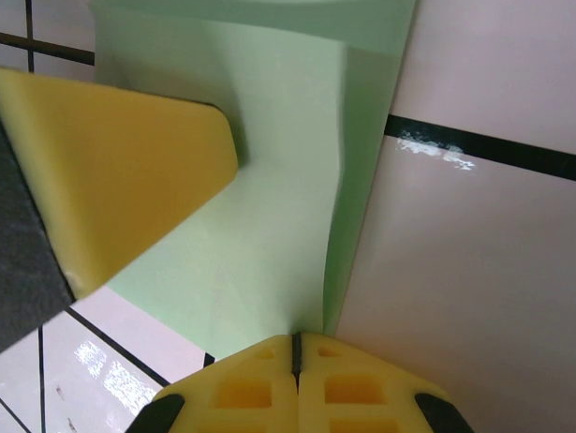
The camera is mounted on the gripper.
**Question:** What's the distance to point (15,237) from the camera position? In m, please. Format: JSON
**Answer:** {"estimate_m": 0.053}

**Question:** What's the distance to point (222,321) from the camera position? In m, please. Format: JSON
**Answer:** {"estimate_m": 0.106}

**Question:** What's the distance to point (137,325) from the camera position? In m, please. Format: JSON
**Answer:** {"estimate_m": 0.131}

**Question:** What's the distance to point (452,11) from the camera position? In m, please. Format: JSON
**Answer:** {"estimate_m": 0.063}

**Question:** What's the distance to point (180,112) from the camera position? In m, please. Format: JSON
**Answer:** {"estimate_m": 0.069}

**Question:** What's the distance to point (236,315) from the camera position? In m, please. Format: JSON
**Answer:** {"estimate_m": 0.103}

